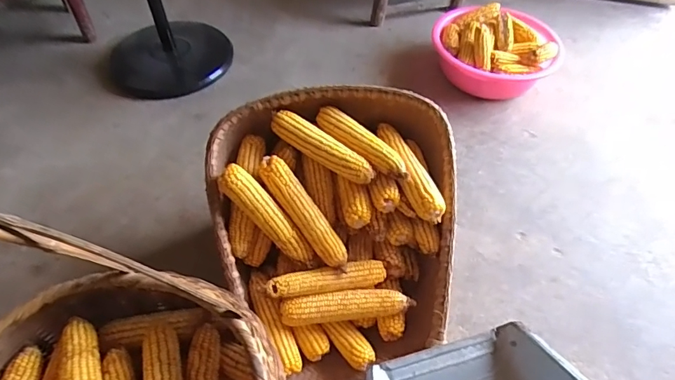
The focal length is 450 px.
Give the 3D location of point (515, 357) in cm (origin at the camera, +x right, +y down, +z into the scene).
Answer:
(29.8, 28.0, 76.1)

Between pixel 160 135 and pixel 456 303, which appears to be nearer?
pixel 456 303

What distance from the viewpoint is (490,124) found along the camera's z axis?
124.4cm

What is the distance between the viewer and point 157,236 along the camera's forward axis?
0.990 meters

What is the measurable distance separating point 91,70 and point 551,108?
1293mm

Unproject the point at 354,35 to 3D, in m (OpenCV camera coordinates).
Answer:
(0.057, -0.502, 1.479)

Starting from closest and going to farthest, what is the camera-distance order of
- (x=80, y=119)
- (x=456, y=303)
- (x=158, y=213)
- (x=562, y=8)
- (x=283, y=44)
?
(x=456, y=303)
(x=158, y=213)
(x=80, y=119)
(x=283, y=44)
(x=562, y=8)

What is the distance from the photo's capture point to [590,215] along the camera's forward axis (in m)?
1.076

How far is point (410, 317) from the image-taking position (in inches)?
32.57

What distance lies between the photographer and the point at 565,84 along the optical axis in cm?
140.5

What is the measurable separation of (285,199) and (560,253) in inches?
24.63

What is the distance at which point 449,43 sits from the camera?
1.283m

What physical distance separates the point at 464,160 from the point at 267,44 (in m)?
0.694

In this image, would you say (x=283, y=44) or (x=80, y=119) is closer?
(x=80, y=119)

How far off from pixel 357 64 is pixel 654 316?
39.70 inches

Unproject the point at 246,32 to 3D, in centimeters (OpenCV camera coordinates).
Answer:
(-28.7, -49.7, 143.1)

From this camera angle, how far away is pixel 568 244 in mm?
1007

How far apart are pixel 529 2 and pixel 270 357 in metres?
1.657

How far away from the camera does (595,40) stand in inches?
62.38

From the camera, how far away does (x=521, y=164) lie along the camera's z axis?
1.167m

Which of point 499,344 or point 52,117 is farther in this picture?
point 52,117

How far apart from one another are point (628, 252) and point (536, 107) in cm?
47.9

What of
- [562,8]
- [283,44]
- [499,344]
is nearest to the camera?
[499,344]
